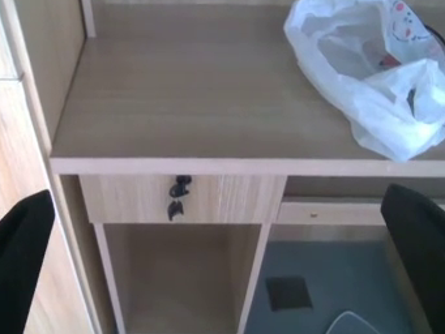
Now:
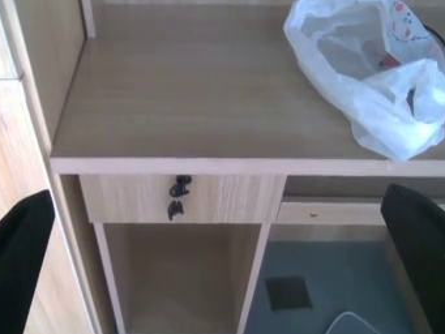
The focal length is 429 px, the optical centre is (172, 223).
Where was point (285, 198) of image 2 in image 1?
[285, 199]
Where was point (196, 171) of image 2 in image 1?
[196, 171]
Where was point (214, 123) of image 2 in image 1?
[214, 123]
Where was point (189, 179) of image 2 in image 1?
[189, 179]
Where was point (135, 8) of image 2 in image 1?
[135, 8]
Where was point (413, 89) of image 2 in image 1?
[413, 89]
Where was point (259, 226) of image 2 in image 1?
[259, 226]
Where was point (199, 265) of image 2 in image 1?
[199, 265]
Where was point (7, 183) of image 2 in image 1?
[7, 184]
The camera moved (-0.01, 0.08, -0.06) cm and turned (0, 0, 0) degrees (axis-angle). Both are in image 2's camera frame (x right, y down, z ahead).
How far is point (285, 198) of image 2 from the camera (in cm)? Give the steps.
Same point in image 1: (285, 199)
Lens distortion: small
Corrected for the turn = (285, 199) rotated by (0, 0, 0) degrees = (285, 199)
Disparity in y = 199 - 198 = 1 px, too small to triangulate
Estimated depth: about 63.7 cm
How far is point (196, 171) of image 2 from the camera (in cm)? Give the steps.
Same point in image 1: (196, 171)
Lens distortion: small
Corrected for the turn = (196, 171) rotated by (0, 0, 0) degrees = (196, 171)
Disparity in x = 196 - 196 = 0 px, too small to triangulate
Estimated depth: about 56.5 cm
